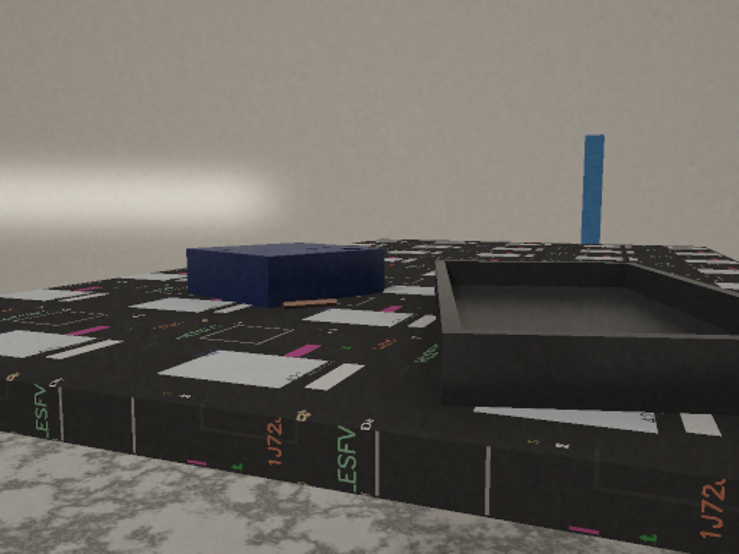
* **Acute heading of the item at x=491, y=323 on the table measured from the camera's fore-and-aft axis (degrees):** 5
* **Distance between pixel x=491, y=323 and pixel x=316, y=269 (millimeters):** 193
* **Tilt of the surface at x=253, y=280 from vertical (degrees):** 0
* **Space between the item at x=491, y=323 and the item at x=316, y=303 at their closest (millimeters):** 82
